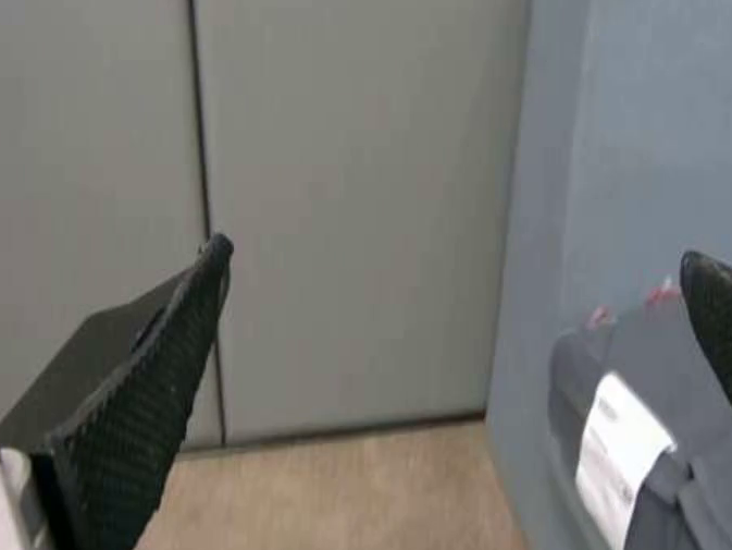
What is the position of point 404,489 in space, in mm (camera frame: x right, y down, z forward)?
(53, 222, 728)

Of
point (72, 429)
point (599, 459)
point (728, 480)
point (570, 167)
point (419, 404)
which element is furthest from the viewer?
point (419, 404)

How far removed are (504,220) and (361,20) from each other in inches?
10.90

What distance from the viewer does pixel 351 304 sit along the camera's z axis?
74.0cm

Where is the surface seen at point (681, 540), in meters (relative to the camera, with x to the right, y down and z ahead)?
(0.199, 0.126, 0.314)

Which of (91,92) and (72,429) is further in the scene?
(91,92)

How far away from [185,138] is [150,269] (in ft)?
0.445

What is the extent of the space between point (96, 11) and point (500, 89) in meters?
0.467

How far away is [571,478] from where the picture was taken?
1.465ft

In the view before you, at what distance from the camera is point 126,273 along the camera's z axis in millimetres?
681

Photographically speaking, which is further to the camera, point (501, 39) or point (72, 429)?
point (501, 39)

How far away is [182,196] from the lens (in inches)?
26.09

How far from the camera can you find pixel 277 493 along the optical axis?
0.722 metres

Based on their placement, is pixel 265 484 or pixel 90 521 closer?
pixel 90 521

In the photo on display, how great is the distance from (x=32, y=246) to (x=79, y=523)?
0.678 meters

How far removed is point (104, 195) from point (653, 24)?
0.619 meters

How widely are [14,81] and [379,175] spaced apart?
405 mm

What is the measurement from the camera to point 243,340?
0.736 metres

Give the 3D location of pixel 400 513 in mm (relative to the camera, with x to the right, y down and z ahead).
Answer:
(46, 236, 696)

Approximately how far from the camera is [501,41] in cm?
64.7

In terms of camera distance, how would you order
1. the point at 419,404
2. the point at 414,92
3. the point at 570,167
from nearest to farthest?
the point at 570,167, the point at 414,92, the point at 419,404

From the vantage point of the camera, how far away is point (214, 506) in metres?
0.707

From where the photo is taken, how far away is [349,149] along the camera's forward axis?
0.671 meters
